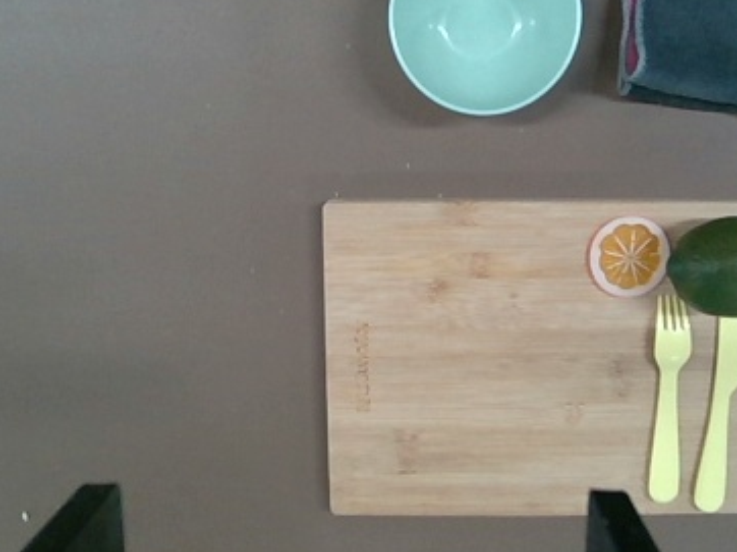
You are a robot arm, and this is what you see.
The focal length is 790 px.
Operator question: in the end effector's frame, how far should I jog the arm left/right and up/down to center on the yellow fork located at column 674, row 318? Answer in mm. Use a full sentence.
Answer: Aligning the claw with the yellow fork located at column 674, row 318 in the gripper frame takes 200mm to the right and 55mm down.
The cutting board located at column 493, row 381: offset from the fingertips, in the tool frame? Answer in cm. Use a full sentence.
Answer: Using the gripper's own axes, the move from the fingertips to the cutting board located at column 493, row 381 is 7.3cm to the right, 10.5cm down and 40.3cm forward.
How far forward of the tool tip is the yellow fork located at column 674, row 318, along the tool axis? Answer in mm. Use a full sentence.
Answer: Depth-wise, along the approach, the yellow fork located at column 674, row 318 lies in front of the fingers by 390mm.
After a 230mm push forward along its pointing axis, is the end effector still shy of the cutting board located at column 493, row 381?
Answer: Yes
